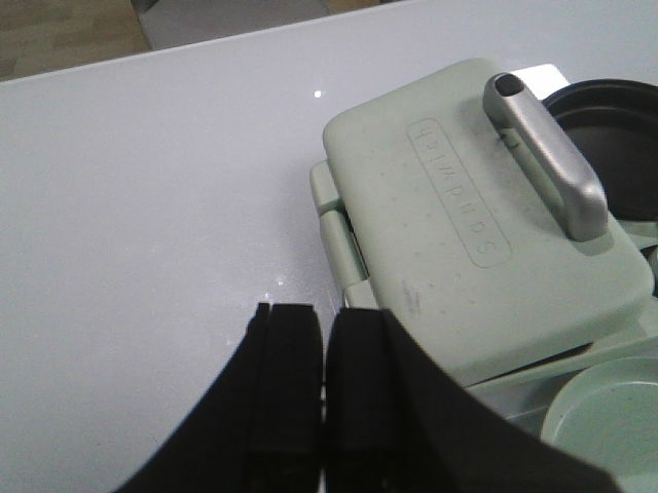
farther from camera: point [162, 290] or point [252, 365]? Point [162, 290].
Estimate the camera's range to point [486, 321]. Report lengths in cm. About 31.4 centimetres.
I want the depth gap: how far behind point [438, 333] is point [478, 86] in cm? About 9.8 centimetres.
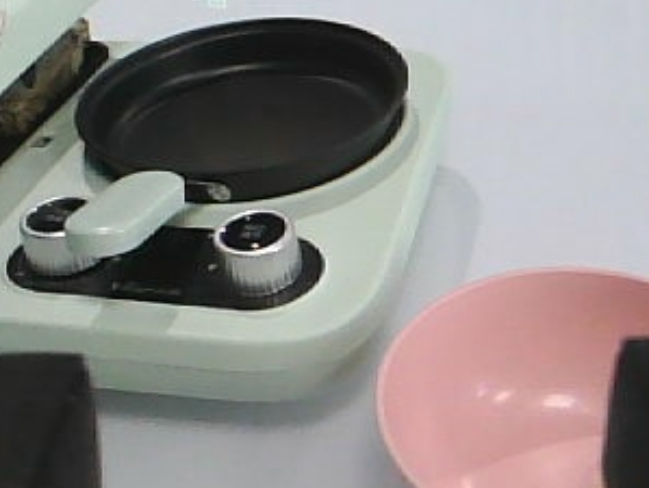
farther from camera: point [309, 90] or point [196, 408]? Point [309, 90].
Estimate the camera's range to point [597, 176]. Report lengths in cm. About 56.6 centimetres.
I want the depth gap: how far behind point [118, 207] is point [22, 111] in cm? About 14.1 centimetres.
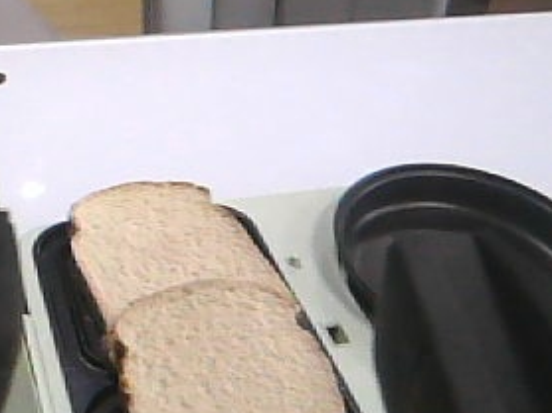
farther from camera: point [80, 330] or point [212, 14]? Point [212, 14].
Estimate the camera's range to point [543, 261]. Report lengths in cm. About 62.6 centimetres.
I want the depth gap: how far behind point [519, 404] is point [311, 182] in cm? About 66.1 centimetres.
